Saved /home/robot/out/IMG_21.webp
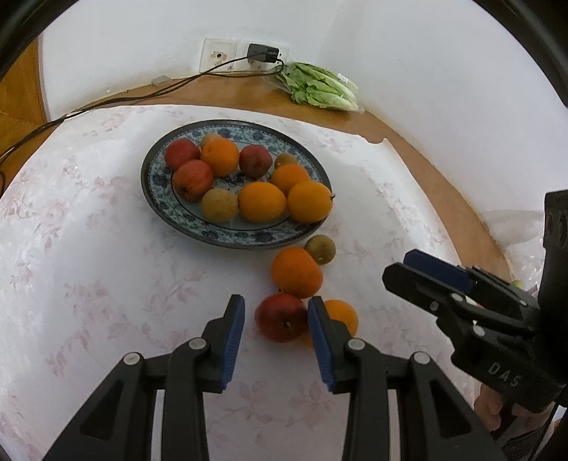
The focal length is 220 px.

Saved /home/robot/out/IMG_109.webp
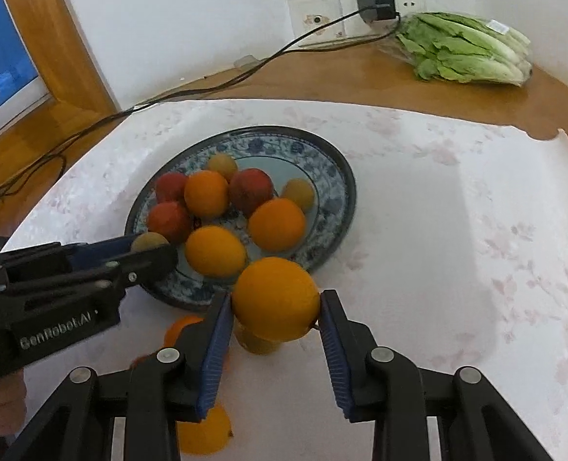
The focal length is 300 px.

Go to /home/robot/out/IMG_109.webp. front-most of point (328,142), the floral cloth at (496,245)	the floral cloth at (496,245)
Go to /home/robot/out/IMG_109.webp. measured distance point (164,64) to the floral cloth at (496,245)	0.510 m
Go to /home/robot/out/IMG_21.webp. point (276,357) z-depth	0.126 m
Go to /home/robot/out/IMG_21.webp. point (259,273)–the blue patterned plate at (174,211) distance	0.079 m
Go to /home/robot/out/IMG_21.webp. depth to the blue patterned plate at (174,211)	0.154 m
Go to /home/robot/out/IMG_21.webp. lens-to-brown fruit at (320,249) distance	0.167 m
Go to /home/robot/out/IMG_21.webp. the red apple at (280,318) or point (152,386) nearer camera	point (152,386)
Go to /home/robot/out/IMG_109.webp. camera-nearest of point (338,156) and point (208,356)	point (208,356)
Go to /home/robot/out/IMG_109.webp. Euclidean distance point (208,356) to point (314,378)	0.086 m
